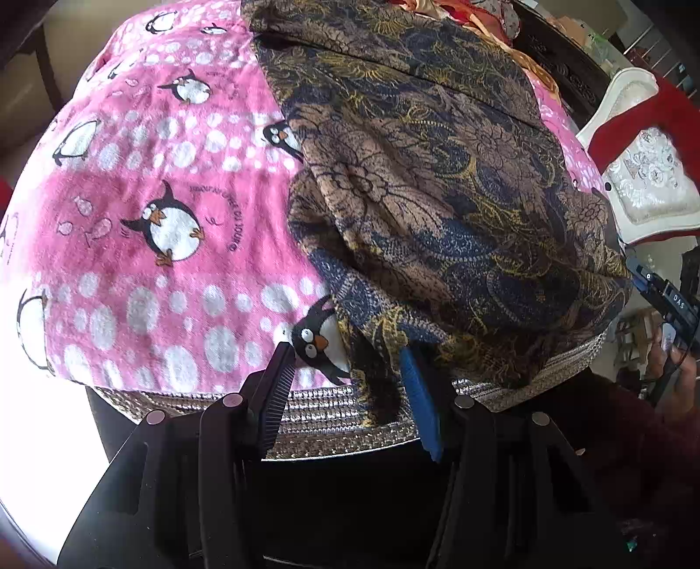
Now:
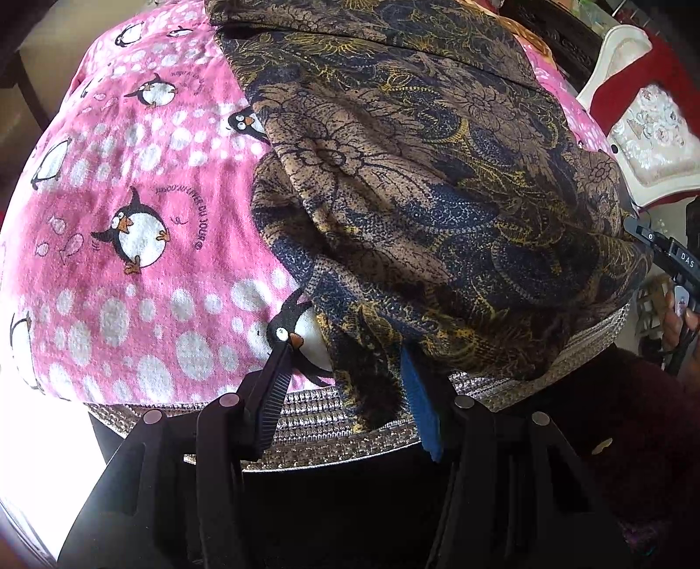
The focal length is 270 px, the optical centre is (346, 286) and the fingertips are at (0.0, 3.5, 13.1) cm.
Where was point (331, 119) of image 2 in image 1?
[360, 147]
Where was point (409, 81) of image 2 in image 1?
[427, 115]
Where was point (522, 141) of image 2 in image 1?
[521, 179]
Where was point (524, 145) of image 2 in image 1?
[523, 184]
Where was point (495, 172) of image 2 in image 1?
[495, 209]
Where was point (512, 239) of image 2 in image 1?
[505, 269]
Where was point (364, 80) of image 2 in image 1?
[387, 109]
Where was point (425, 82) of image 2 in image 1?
[441, 117]
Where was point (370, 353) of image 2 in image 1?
[381, 359]
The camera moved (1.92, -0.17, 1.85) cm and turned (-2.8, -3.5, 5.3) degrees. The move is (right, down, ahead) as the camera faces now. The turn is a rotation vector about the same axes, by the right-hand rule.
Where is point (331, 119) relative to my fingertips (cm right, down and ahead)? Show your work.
Same point in image 1: (360, 147)
Lens distortion: too large to triangulate
Estimated depth ≈ 13.8 cm
Right of the camera ≈ -0.9 cm
Down from the camera ≈ -9.9 cm
From the fingertips = (right, down, depth) - fingertips = (-0.9, -9.9, 13.8) - (0.0, 3.5, 13.1) = (-0.9, -13.4, 0.7) cm
Would the fingertips close on that exact spot? no
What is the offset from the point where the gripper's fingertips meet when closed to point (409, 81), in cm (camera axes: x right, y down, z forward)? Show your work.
Same point in image 1: (427, 115)
Lens distortion: too large to triangulate
Estimated depth ≈ 17.9 cm
Right of the camera ≈ 5.5 cm
Down from the camera ≈ -17.8 cm
From the fingertips = (right, down, depth) - fingertips = (5.5, -17.8, 17.9) - (0.0, 3.5, 13.1) = (5.5, -21.3, 4.8) cm
Would the fingertips close on that exact spot? no
